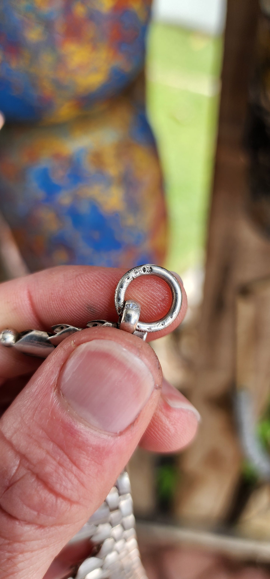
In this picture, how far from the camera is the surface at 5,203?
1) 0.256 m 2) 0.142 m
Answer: 2) 0.142 m
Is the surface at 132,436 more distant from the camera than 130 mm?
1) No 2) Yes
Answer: 1) No
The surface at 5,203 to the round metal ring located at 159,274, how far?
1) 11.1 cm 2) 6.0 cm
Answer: 2) 6.0 cm
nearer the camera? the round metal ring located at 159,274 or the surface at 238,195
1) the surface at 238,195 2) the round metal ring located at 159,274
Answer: 2) the round metal ring located at 159,274
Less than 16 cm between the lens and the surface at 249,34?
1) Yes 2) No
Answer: 1) Yes
